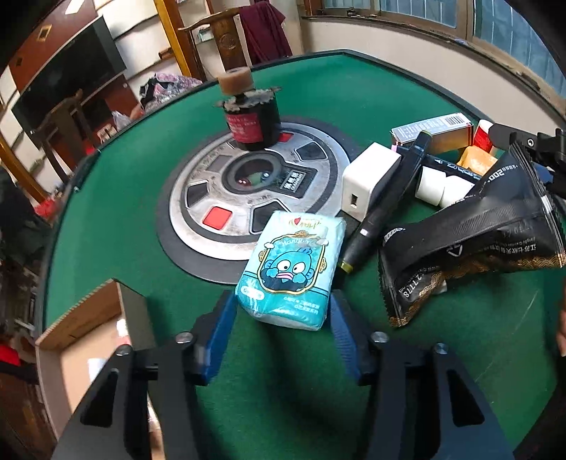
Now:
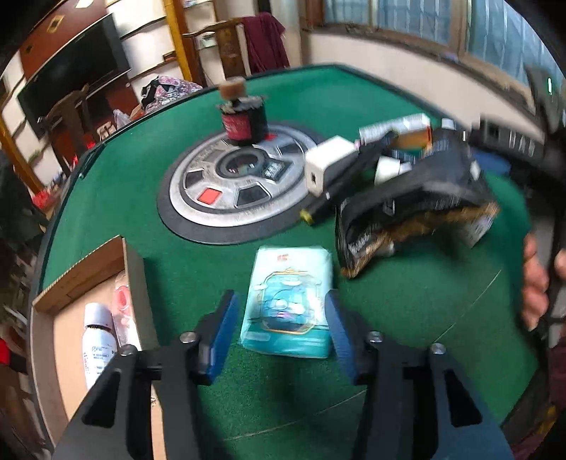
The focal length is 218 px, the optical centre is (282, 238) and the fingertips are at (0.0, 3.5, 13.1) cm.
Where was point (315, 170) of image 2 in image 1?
[358, 191]
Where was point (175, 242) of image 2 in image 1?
[180, 279]
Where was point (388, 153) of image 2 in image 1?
[426, 160]
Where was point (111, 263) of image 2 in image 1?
[108, 308]
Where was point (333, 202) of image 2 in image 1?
[380, 235]
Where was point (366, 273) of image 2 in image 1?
[415, 317]
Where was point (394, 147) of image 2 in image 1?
[430, 151]
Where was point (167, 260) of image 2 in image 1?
[172, 302]
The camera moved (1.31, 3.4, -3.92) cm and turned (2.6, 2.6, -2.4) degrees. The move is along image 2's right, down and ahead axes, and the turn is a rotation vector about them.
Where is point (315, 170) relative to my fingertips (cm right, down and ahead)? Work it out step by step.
Match in image 1: (358, 191)
Lens distortion: small
Corrected for the turn = (358, 191) rotated by (-2.6, -2.6, 2.4) degrees = (348, 205)
Disparity in y = 205 − 170 = 35 px
Pixels from centre = 205 − 238 = -33 px
Depth = (focal length × move down − pixels from centre × move ahead) / disparity = (218 × 3.4 − (-33) × (-3.92)) / 35 = (741.2 − 129.36) / 35 = 611.84 / 35 = 17.5 cm
Right of the camera ≈ 2.8 cm
Down from the camera ≈ -5.7 cm
Offset = (right, down, depth) − fingertips = (2.8, -5.7, 17.5) − (0.0, 3.5, 13.1) = (2.8, -9.2, 4.4) cm
Is that point where the fingertips would close? no
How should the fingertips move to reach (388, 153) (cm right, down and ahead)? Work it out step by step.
Match in image 1: (426, 160)
Lens distortion: too large to triangulate
Estimated depth ≈ 19.8 cm
Right of the camera ≈ 11.2 cm
Down from the camera ≈ -9.0 cm
Offset = (right, down, depth) − fingertips = (11.2, -9.0, 19.8) − (0.0, 3.5, 13.1) = (11.2, -12.5, 6.7) cm
Is that point where the fingertips would close? no
